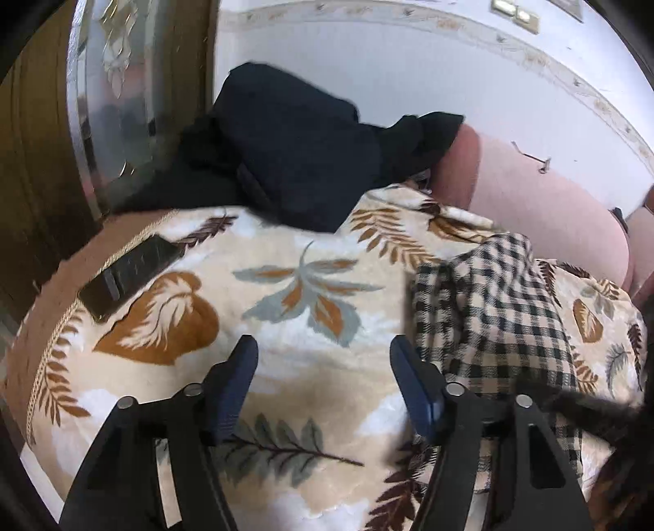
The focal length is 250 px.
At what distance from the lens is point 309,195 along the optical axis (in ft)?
1.126

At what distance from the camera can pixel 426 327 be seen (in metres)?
0.235

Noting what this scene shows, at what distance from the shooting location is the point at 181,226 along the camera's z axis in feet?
1.133

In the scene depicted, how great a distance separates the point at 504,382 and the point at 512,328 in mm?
67

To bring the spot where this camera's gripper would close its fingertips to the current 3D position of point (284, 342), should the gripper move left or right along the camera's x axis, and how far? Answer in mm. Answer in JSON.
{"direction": "left", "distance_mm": 38}

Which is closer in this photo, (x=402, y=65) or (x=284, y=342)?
(x=284, y=342)

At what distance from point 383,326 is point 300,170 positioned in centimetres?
23.8

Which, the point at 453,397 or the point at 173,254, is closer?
the point at 453,397

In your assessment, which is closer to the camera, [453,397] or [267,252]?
[453,397]

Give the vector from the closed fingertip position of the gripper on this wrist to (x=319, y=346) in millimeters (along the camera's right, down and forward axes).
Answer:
(-6, 34, 98)

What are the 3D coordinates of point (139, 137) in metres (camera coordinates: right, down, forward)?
(-0.608, -0.444, 0.568)

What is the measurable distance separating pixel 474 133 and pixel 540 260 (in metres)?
0.358

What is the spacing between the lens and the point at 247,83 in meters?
0.332

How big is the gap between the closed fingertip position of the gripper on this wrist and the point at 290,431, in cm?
10.1

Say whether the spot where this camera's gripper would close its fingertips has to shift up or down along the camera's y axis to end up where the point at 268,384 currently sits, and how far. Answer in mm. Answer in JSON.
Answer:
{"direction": "down", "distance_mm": 60}

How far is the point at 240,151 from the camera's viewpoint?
0.329m

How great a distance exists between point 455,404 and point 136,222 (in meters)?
0.471

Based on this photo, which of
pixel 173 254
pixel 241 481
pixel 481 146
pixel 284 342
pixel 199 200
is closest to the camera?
pixel 241 481

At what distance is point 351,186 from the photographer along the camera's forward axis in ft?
1.202

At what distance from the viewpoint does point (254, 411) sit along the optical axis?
17.5 centimetres

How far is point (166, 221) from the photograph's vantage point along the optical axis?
0.348 metres

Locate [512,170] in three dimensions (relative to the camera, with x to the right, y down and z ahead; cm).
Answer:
(43.5, -23.8, 43.0)

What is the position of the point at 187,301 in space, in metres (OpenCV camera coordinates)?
(-0.134, 0.027, 0.219)

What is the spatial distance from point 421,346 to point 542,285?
0.225 meters

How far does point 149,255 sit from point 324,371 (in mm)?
270

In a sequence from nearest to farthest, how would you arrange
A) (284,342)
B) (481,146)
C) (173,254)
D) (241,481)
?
(241,481)
(284,342)
(173,254)
(481,146)

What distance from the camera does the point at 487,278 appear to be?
233 mm
